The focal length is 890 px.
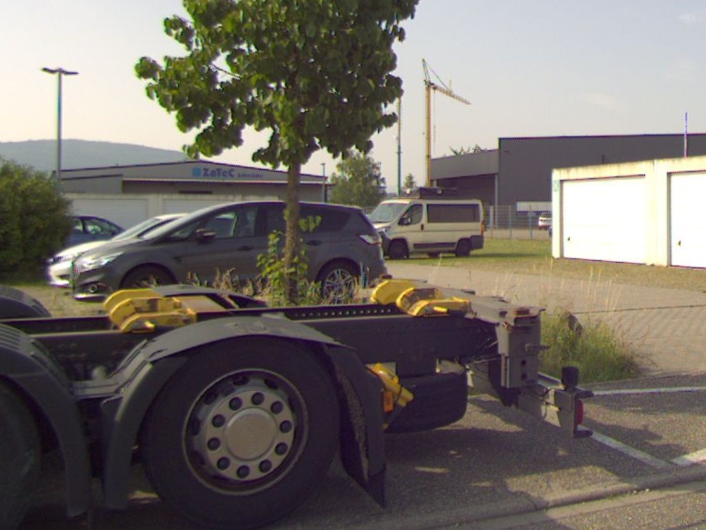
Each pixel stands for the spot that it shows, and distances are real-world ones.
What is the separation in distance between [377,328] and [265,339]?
1235 millimetres

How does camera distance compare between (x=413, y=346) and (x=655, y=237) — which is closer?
(x=413, y=346)

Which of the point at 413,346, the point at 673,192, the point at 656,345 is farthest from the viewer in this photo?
the point at 673,192

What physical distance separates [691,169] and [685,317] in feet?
44.3

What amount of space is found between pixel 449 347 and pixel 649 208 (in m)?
21.3

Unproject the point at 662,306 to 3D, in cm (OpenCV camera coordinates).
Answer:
(457, 62, 1272)

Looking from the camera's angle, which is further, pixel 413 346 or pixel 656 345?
pixel 656 345

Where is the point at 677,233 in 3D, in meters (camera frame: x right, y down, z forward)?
(9.21, -0.83, 24.31)

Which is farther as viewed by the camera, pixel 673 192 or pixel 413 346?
pixel 673 192

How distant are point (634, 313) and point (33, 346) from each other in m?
8.79

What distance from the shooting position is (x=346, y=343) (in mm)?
5520

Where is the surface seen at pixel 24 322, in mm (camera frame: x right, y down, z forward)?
(-1832, 303, 5750)

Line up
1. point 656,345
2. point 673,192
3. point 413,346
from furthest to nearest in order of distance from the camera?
point 673,192 > point 656,345 > point 413,346

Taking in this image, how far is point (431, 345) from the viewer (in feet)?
18.6

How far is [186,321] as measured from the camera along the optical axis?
5316mm

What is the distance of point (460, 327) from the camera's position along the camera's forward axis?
18.8ft

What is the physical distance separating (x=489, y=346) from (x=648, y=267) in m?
17.4

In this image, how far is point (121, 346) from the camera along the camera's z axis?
16.5 feet

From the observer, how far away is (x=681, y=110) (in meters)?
48.4

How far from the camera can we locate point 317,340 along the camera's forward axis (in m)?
4.68

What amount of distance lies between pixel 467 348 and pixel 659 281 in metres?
12.7

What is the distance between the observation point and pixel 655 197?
25.0 metres

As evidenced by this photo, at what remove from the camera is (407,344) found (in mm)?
5653
